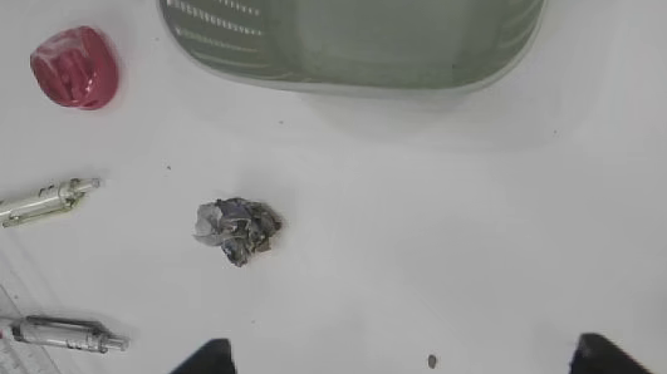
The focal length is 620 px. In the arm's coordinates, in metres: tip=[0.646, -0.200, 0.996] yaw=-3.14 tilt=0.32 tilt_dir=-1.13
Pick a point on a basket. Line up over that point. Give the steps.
Basket: pixel (353, 11)
Going straight down, the gripper lands at: (444, 218)
Offset right in the picture ≈ -0.048 m
Offset up in the picture ≈ 0.105 m
Picture right, in the arm's axes = (cos(yaw), sin(yaw)) = (cos(-3.14), sin(-3.14)) = (-1.000, -0.002)
Picture up, in the arm's axes = (-sin(yaw), cos(yaw)) = (0.002, -1.000)
Move = offset right · picture right + offset up · picture up = -0.048 · (-1.000, -0.002) + 0.105 · (0.002, -1.000) = (0.048, -0.105) m
Goal = tip + move = (0.646, -0.200) + (0.048, -0.105) = (0.694, -0.305) m
Distance to move = √(0.048² + (-0.105)²) = 0.115 m
Lined up before the move (within 0.02 m)? 0.115 ≥ 0.02, so no
